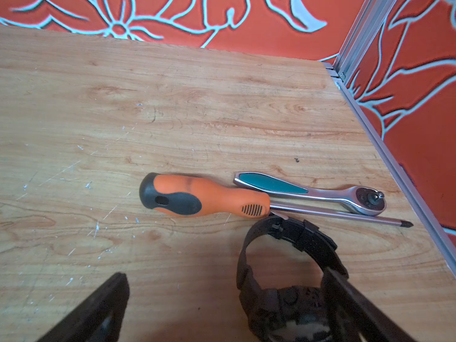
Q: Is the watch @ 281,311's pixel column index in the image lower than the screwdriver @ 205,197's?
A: no
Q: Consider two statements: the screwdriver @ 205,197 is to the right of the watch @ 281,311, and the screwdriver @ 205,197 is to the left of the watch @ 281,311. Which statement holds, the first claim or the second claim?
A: the second claim
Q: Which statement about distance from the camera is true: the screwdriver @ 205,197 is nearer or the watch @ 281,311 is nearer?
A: the watch is nearer
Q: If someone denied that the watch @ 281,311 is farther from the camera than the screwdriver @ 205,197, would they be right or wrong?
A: right
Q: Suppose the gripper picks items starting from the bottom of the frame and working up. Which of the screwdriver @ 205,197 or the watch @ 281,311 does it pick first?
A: the watch
